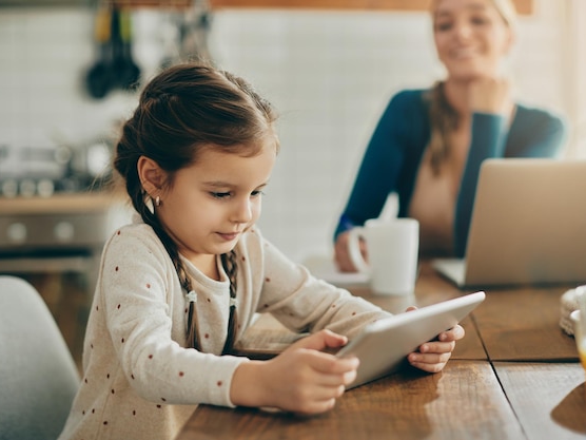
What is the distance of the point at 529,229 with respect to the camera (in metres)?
1.20

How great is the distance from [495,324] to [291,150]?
2.40m

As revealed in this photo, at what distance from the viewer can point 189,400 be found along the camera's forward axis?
70cm

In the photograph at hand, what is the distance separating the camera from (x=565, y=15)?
3288 mm

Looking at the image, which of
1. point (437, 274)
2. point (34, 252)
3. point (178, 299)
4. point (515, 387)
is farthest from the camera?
point (34, 252)

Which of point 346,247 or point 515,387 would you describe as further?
point 346,247

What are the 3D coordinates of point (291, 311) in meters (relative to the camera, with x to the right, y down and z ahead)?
(0.00, 0.14, 1.05)

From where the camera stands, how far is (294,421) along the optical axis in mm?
657

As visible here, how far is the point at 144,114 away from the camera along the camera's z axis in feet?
3.06

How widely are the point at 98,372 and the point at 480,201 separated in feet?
2.19

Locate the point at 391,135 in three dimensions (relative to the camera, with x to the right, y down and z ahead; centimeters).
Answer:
(26, -22, 186)

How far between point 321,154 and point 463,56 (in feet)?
5.33

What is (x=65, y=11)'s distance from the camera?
3.25 meters

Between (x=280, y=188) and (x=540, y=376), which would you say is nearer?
(x=540, y=376)

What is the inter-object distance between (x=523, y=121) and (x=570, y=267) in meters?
0.71

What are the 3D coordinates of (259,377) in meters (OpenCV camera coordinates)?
(-0.03, 0.15, 0.67)

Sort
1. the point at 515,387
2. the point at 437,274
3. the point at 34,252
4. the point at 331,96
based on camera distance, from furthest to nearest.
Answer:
the point at 331,96, the point at 34,252, the point at 437,274, the point at 515,387

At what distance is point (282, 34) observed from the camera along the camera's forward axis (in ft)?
10.8

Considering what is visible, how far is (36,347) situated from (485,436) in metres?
0.71

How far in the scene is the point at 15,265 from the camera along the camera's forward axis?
2.81 m

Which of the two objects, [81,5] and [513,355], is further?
[81,5]

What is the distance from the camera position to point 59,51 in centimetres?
329

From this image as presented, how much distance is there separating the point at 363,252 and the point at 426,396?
75cm
